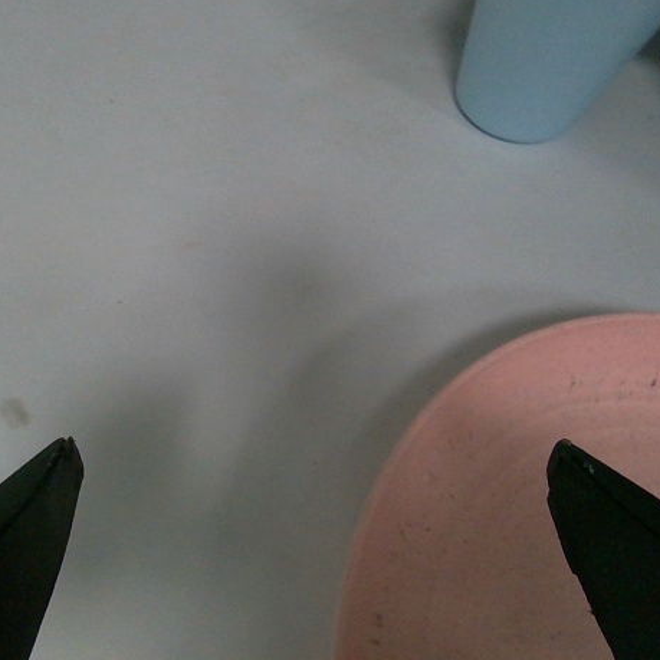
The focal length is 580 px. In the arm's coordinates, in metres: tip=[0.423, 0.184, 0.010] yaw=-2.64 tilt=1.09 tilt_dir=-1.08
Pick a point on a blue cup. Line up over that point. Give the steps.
Blue cup: at (552, 35)
Where the gripper would land: (265, 551)
Gap right in the picture ≈ 0.103 m
Gap up in the picture ≈ 0.169 m
Picture right, in the arm's axes = (cos(yaw), sin(yaw)) = (cos(-2.64), sin(-2.64)) = (-0.877, -0.481)
Picture up, in the arm's axes = (-sin(yaw), cos(yaw)) = (0.481, -0.877)
Move = gap right * picture right + gap up * picture up = 0.103 * (-0.877, -0.481) + 0.169 * (0.481, -0.877) = (-0.009, -0.198) m
New position = tip + move = (0.423, 0.184) + (-0.009, -0.198) = (0.414, -0.014) m
Length of the move = sqrt((-0.009)^2 + (-0.198)^2) = 0.198 m
Already lined up (within 0.02 m)? 0.198 >= 0.02, so no
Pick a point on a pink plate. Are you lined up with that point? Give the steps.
Pink plate: at (459, 574)
Where the gripper would land: (265, 551)
Gap right in the picture ≈ 0.059 m
Gap up in the picture ≈ -0.007 m
Picture right, in the arm's axes = (cos(yaw), sin(yaw)) = (cos(-2.64), sin(-2.64)) = (-0.877, -0.481)
Picture up, in the arm's axes = (-sin(yaw), cos(yaw)) = (0.481, -0.877)
Move = gap right * picture right + gap up * picture up = 0.059 * (-0.877, -0.481) + (-0.007) * (0.481, -0.877) = (-0.055, -0.022) m
New position = tip + move = (0.423, 0.184) + (-0.055, -0.022) = (0.368, 0.162) m
Length of the move = sqrt((-0.055)^2 + (-0.022)^2) = 0.059 m
Lined up (within 0.02 m)? 0.059 >= 0.02, so no
